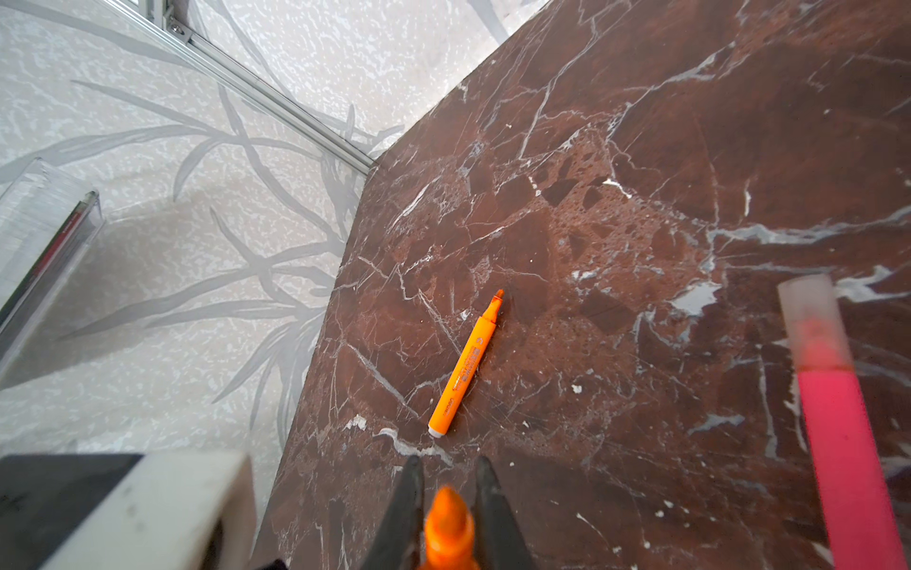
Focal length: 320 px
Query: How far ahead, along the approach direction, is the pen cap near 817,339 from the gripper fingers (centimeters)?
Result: 3.8 cm
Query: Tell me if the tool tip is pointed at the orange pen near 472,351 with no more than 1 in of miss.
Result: No
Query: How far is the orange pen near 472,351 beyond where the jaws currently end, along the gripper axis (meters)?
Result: 0.146 m
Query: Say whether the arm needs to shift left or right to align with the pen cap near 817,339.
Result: Right
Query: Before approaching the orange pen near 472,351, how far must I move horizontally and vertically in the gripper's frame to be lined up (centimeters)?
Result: Right by 2.6 cm, down by 7.1 cm
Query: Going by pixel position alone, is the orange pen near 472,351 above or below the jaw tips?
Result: Above
